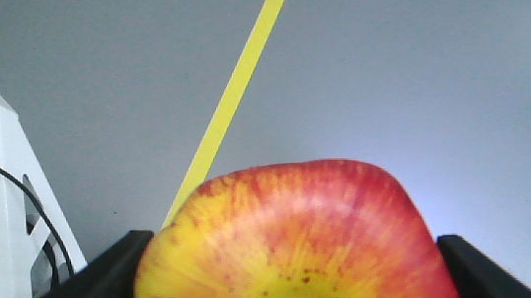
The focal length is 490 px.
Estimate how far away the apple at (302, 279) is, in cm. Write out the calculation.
Real span ≈ 6.6 cm
Opposite edges: (135, 279), (451, 279)
Apparent span = 451 - 135 = 316 px
Depth = focal length × real span / apparent span = 490 × 6.6 / 316 = 10.2 cm
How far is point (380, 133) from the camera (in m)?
1.018
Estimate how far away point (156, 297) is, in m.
0.096
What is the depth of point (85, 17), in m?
1.577
